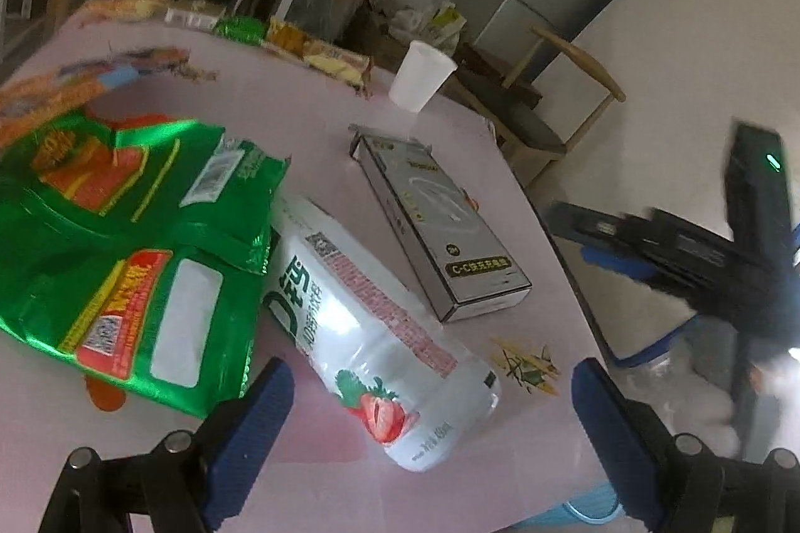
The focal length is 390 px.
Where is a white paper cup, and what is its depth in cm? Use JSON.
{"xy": [422, 71], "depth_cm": 44.5}
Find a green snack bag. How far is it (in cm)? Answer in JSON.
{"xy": [115, 250], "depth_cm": 13.4}
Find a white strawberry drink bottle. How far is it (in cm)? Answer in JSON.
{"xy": [419, 391], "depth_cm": 15.1}
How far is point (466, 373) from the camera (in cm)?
16.0
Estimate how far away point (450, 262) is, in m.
0.270
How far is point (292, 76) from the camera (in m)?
0.390
